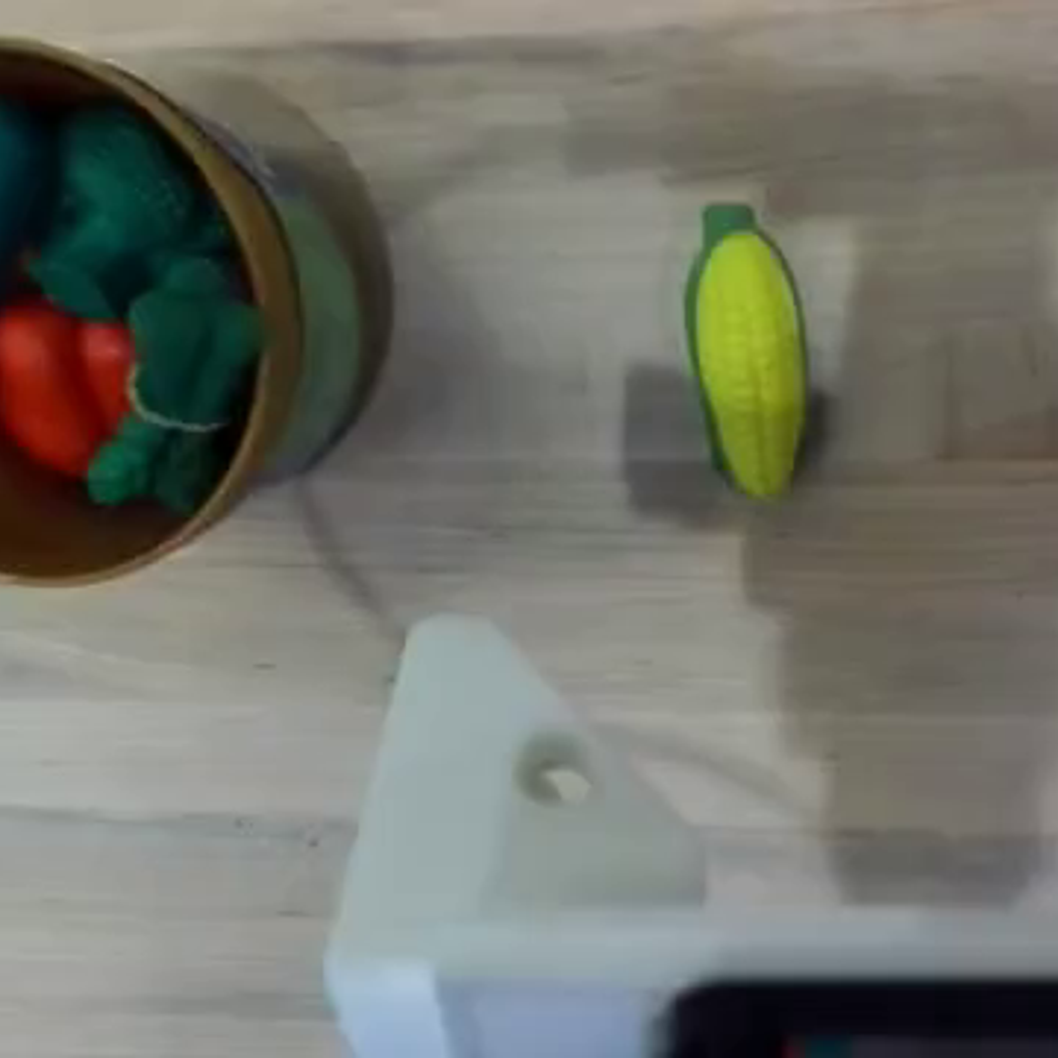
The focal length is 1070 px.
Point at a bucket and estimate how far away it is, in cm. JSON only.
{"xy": [318, 295], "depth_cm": 31.6}
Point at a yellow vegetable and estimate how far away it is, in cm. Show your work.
Position in the image: (747, 351)
Opposite edges: (746, 207), (746, 495)
Apparent span = 495 - 207 = 288 px
Real span ≈ 9.3 cm
Depth = focal length × real span / apparent span = 1070 × 9.3 / 288 = 34.6 cm
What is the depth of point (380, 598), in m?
0.39
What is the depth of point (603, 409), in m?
0.37
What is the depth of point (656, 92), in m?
0.36
